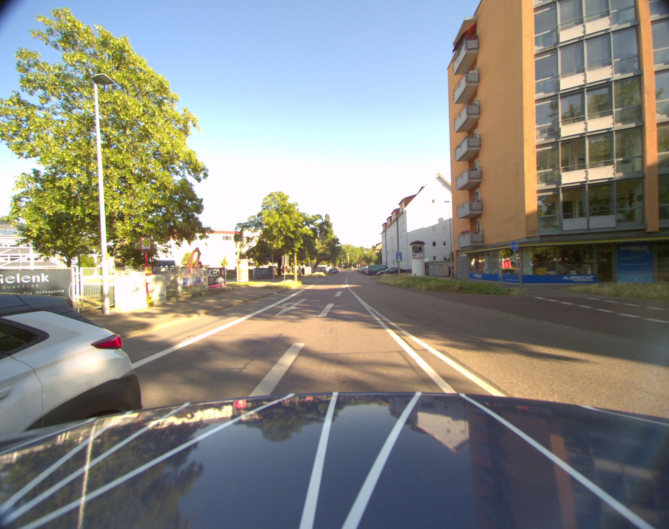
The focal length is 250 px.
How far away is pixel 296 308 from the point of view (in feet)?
36.1

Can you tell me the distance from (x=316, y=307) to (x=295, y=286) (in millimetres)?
13547

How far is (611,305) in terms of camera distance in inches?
372

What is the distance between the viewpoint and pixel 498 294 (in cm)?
1249

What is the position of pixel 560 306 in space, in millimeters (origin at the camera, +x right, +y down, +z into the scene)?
(8771, 1654, 9530)

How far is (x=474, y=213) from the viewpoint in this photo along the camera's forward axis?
21.3 metres

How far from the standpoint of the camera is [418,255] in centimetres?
2626

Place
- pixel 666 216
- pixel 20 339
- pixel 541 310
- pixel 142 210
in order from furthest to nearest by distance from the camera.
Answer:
pixel 666 216, pixel 142 210, pixel 541 310, pixel 20 339

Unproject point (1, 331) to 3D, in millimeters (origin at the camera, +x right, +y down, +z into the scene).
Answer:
(-1916, 389, 1412)

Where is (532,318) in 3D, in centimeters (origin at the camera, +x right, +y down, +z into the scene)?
(638, 174, 790)

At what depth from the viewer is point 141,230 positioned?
14.0 metres

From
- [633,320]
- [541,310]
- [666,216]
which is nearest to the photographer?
[633,320]

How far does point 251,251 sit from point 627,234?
142 feet

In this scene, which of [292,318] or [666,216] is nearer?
[292,318]

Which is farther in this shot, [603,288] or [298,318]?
[603,288]

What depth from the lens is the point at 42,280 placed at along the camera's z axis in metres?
7.65

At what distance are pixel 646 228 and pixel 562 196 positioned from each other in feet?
13.5

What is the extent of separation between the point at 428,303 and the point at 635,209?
1305 cm

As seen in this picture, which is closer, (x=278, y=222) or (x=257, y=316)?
(x=257, y=316)

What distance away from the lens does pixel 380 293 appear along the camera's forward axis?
51.3ft

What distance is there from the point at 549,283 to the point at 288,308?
54.0 ft

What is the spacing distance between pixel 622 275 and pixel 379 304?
15399 millimetres

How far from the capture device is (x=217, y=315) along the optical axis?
997cm
